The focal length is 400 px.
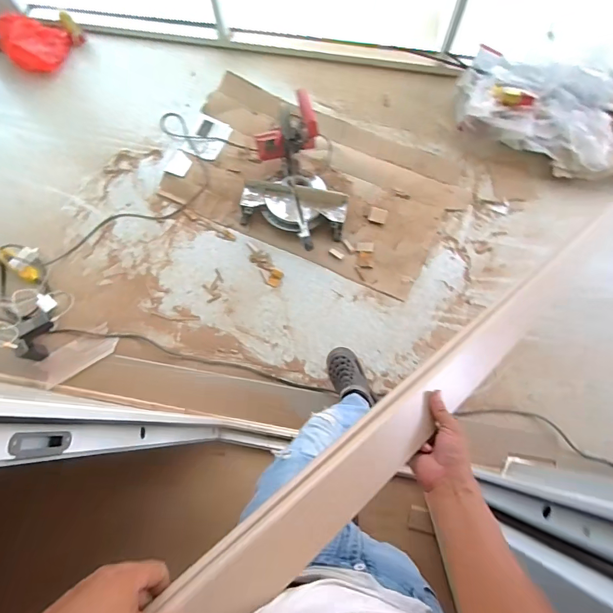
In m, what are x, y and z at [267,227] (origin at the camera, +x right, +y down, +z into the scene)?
(-0.155, -0.314, 1.586)

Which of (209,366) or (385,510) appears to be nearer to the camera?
(385,510)

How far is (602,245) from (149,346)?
164.0 cm

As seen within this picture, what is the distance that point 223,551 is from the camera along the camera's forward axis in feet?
1.41

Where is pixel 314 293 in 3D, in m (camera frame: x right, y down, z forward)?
(0.029, -0.050, 1.547)

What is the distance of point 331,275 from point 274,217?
320mm

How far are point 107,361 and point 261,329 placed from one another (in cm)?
59.8

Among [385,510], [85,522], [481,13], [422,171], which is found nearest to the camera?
[85,522]

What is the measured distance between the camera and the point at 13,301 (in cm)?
149.1

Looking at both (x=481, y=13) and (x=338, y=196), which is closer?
(x=338, y=196)

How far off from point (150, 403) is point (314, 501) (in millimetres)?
1202

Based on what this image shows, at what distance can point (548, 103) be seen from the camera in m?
1.49

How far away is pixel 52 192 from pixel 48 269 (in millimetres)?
313

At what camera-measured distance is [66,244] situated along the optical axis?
5.153 feet

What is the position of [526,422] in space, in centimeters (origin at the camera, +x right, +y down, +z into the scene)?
(76.6, 40.2, 138.1)

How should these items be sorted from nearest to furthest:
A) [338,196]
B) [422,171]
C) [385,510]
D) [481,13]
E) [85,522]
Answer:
[85,522] → [385,510] → [338,196] → [422,171] → [481,13]

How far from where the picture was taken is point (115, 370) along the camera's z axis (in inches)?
59.66

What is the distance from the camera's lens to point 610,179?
146.2 cm

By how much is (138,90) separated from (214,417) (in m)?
1.39

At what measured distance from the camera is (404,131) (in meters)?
1.65

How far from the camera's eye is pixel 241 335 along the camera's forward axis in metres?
1.54

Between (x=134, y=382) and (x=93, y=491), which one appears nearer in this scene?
(x=93, y=491)

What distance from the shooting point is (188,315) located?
60.95 inches
